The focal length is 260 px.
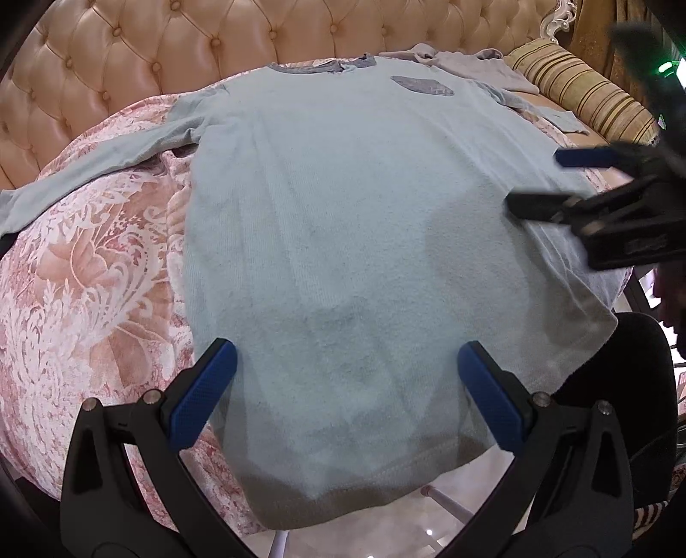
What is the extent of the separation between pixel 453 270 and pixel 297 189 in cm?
9.9

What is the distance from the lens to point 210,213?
5.69 inches

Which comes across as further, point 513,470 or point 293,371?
point 293,371

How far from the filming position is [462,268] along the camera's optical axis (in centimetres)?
12.5

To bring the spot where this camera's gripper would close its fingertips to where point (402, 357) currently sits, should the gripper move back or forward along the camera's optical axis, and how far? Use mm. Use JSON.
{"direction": "back", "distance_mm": 24}

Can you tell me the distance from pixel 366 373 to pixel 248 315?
0.059 metres

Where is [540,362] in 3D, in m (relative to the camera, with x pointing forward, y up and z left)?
(0.103, -0.046, -0.100)

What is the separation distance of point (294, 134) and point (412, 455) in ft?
0.704

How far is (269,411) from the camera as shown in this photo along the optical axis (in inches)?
3.77

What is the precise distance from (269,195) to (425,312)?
0.109 meters

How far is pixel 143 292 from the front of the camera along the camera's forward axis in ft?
0.405

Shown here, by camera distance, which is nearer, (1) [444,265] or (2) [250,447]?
(2) [250,447]

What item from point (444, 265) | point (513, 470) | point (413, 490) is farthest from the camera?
point (444, 265)

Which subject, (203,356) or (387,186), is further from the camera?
(387,186)

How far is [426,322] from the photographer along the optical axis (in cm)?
11.3

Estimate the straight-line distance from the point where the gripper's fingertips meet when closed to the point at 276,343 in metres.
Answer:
0.037

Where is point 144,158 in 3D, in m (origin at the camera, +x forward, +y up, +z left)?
(0.180, 0.109, 0.194)

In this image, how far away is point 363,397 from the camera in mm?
99

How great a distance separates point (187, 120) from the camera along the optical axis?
0.642 ft

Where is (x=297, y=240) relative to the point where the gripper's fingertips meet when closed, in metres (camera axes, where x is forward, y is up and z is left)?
(0.003, 0.051, 0.025)

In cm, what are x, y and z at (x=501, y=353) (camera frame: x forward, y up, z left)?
(10.7, -3.9, -7.5)

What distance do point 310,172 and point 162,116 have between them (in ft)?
1.016

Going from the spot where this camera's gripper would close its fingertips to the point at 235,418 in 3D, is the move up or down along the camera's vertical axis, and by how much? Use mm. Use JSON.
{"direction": "down", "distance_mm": 28}

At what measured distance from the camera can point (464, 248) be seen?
130 mm

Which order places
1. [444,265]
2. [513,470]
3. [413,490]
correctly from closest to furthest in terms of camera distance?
1. [513,470]
2. [413,490]
3. [444,265]

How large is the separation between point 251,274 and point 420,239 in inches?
3.46

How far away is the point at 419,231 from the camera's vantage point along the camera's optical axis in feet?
0.445
